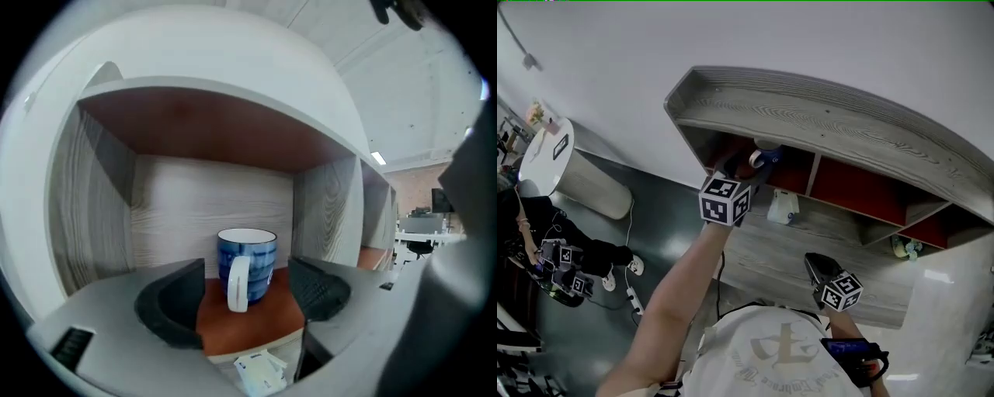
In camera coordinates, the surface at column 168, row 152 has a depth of 15.0cm.
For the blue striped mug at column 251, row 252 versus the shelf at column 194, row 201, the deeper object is the shelf.
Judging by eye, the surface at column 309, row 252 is 18.2cm from the camera.
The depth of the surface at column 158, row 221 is 16.1cm.
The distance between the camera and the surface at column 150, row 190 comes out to 15.7cm.
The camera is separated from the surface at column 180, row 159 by 17.0cm.
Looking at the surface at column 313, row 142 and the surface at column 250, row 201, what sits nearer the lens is the surface at column 313, row 142.
